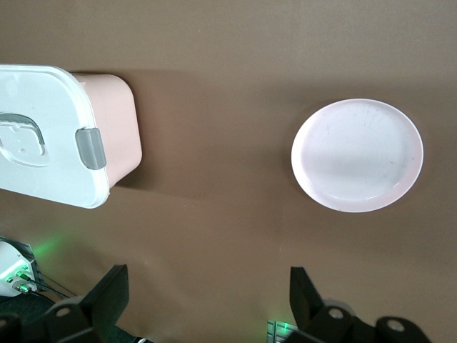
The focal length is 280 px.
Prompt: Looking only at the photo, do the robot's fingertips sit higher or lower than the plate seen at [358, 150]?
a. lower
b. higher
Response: a

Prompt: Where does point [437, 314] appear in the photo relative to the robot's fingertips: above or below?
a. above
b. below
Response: b

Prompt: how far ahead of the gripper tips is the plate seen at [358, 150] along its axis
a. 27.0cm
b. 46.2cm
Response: a

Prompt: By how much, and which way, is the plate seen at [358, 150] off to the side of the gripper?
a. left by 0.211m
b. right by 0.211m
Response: b

